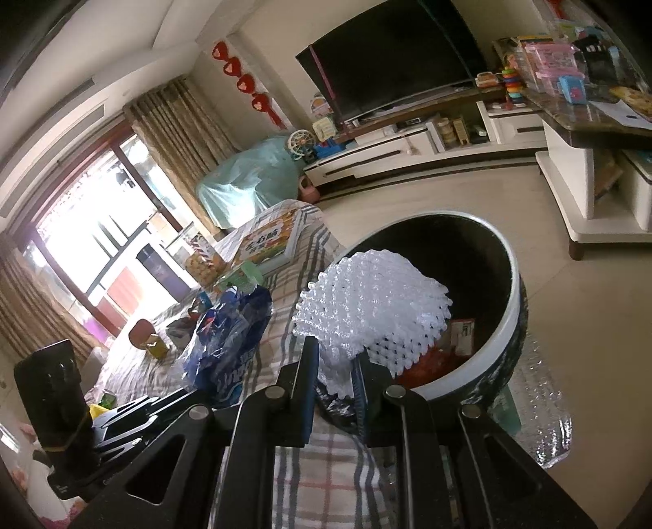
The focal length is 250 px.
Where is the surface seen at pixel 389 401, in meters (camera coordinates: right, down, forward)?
(0.018, 0.038, 0.071)

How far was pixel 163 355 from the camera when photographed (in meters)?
0.444

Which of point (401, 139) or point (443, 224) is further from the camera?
point (401, 139)

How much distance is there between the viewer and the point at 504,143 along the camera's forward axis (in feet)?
3.339

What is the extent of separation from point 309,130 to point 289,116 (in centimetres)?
25.3

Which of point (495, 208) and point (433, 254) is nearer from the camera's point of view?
point (433, 254)

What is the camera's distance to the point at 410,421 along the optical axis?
6.1cm

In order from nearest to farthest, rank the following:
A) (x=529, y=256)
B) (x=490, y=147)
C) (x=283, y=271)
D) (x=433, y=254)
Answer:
(x=433, y=254)
(x=283, y=271)
(x=529, y=256)
(x=490, y=147)

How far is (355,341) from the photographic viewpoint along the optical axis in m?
0.105

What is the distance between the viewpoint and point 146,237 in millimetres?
2932

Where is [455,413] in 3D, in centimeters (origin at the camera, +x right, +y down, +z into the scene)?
(4.1, 4.4, 6.7)

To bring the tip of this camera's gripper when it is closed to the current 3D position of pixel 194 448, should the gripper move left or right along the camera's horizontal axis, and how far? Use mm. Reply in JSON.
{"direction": "left", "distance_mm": 38}

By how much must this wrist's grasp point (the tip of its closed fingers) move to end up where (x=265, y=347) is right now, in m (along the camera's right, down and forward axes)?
(-0.077, 0.042, 0.147)

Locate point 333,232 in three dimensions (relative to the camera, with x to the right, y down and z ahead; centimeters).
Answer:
(1.8, -29.6, 155.3)

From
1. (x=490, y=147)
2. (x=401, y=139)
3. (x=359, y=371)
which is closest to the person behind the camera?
(x=359, y=371)

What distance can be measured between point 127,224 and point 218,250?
3276 millimetres

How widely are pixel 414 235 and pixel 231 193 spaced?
208.1cm

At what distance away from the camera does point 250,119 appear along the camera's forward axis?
2191 mm

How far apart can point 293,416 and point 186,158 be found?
2.891m

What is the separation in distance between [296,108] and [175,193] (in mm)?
1555

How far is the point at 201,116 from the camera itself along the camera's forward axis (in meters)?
2.154

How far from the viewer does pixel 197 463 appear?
0.046 meters

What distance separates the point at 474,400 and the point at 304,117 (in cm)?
244.1

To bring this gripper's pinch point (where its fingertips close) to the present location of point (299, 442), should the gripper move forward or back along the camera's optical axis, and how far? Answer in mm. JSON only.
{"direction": "back", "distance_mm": 66}

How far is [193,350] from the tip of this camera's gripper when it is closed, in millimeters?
107

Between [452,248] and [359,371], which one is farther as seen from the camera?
[452,248]

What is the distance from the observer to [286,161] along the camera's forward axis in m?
1.945
